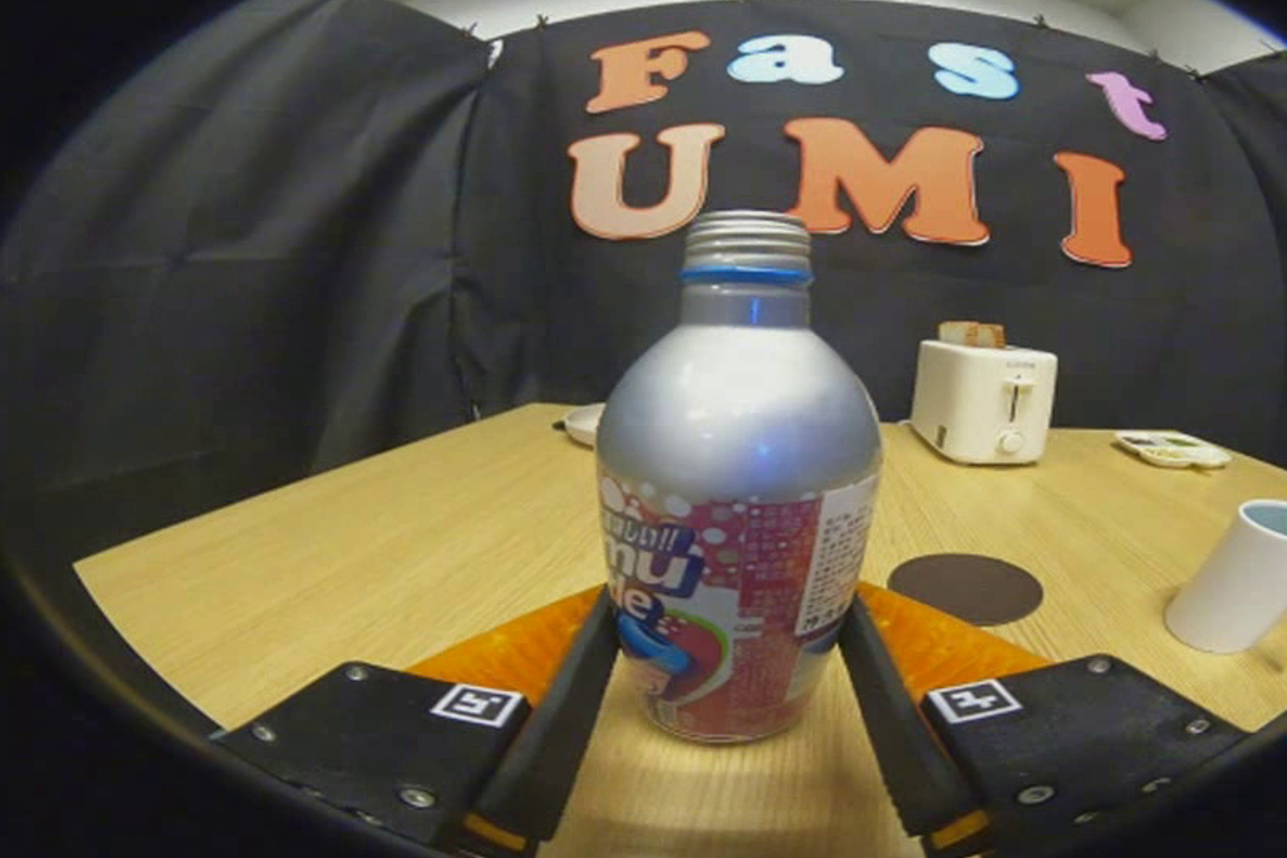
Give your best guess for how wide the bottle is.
~0.056 metres
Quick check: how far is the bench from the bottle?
~0.266 metres
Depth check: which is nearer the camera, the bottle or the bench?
the bottle
